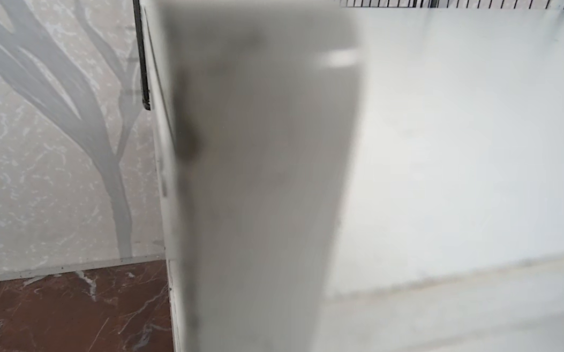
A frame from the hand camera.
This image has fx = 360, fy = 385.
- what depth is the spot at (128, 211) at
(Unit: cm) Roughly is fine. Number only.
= 50
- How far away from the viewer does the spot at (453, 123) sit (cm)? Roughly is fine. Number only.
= 7
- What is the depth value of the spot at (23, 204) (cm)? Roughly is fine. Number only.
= 44
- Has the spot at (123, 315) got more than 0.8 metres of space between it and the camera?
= no
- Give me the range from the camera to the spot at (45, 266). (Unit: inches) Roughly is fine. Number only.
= 19
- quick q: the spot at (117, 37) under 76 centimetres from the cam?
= yes
